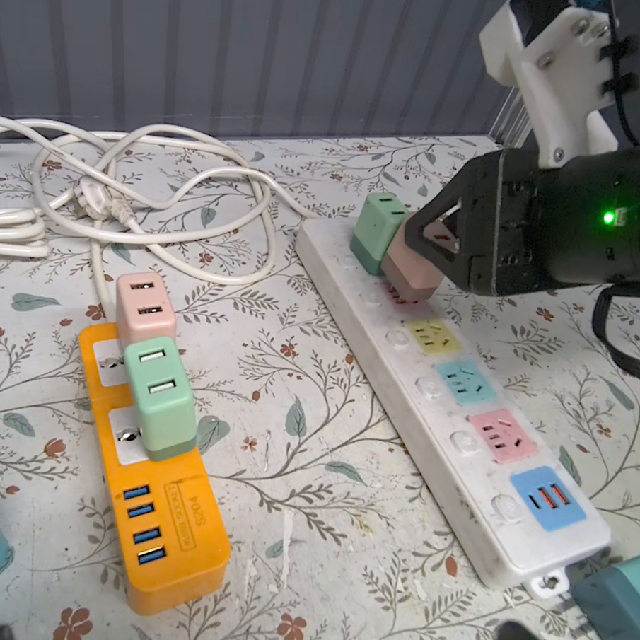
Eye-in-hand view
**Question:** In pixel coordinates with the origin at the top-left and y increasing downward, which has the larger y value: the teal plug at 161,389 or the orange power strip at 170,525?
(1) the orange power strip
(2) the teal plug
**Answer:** 1

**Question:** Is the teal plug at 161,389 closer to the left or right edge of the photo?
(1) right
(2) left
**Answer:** 2

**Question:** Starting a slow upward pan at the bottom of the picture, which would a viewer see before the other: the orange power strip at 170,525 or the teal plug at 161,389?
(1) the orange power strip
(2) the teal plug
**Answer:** 1

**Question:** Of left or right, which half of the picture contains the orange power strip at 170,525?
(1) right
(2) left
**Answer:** 2

